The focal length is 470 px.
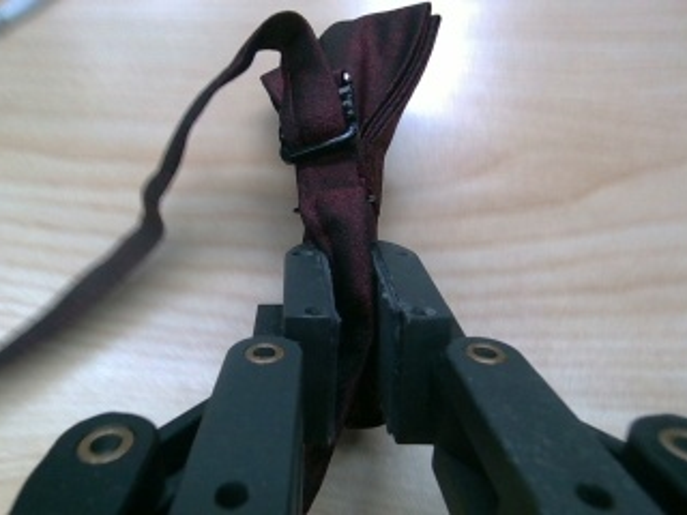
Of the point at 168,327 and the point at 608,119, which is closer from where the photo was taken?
the point at 168,327

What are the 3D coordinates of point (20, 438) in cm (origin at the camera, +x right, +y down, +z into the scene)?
(-7.8, 4.4, 10.7)

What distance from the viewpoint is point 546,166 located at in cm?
15.8

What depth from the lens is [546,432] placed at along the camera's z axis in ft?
0.186

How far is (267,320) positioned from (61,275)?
0.261 feet

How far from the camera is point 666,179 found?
158 millimetres

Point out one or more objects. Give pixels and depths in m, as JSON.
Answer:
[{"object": "small black clasp", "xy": [318, 142], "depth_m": 0.096}]

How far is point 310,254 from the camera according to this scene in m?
0.099

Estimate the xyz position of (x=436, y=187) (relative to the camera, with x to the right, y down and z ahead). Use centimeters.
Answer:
(3.0, -2.2, 15.2)

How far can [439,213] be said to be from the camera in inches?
5.76

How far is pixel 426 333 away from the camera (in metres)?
0.077

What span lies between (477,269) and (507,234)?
0.016 metres

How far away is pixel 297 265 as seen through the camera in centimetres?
9.4

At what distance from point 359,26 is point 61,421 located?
0.118 meters

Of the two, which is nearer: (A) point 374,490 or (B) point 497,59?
(A) point 374,490

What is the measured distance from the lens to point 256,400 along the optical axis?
2.38 inches

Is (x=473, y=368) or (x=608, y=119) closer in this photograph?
(x=473, y=368)

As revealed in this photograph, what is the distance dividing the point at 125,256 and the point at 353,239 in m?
0.076
